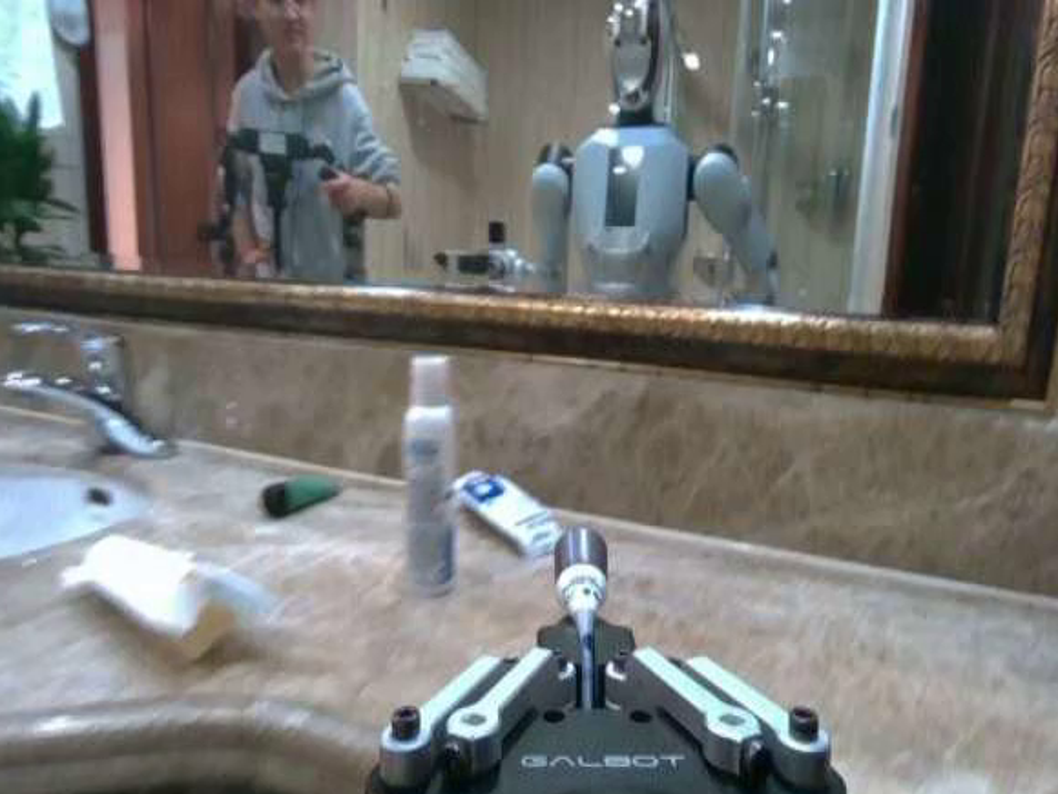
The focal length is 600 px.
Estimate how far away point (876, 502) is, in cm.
56.2
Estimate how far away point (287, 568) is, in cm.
49.7
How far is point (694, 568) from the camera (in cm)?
54.9
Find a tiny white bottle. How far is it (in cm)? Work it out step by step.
Location: (427, 442)
Opposite edges: (405, 476), (455, 476)
Size in the image = 455 − 405 = 50 px
Real size ≈ 3.7 cm
Depth = focal length × real size / size in the image = 600 × 3.7 / 50 = 44.4 cm
